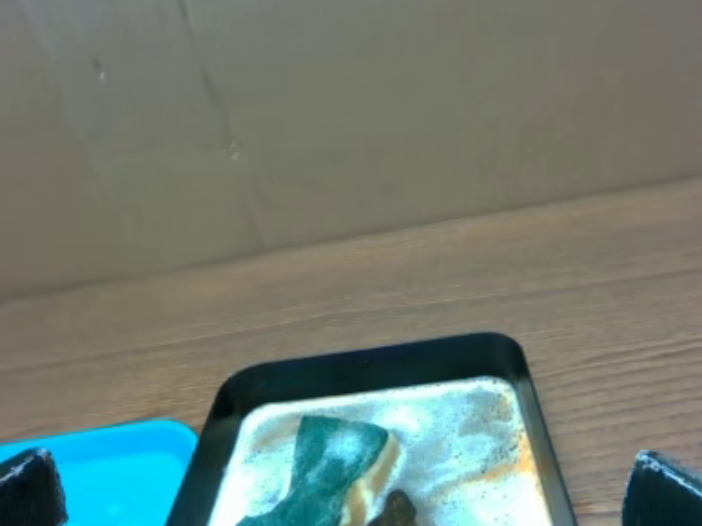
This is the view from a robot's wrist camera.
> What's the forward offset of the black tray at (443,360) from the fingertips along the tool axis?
0.238m ahead.
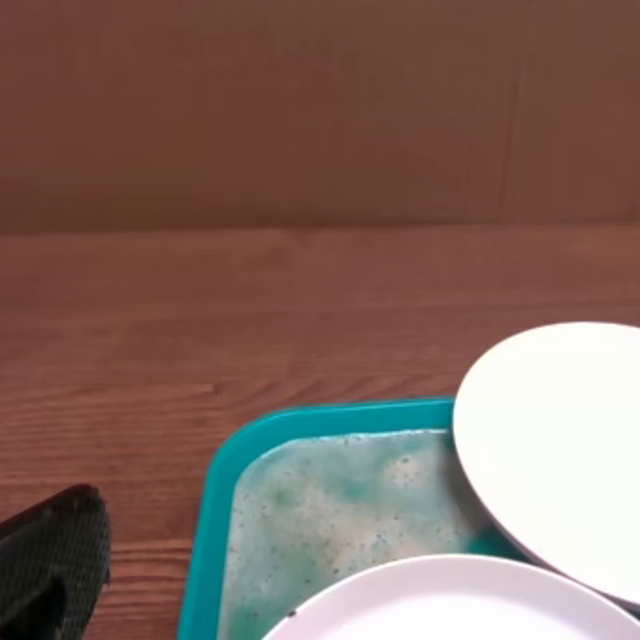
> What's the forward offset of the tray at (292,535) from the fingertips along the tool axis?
0.138m ahead.
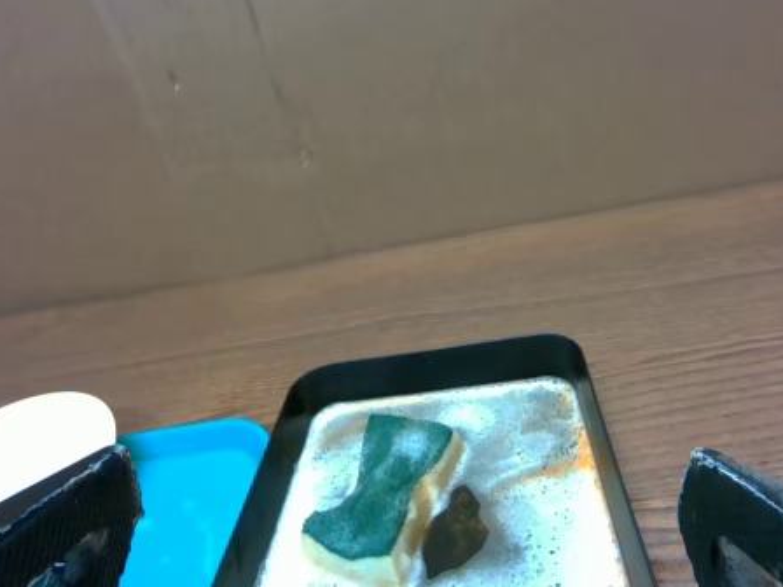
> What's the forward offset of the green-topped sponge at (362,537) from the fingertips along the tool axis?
0.116m ahead.
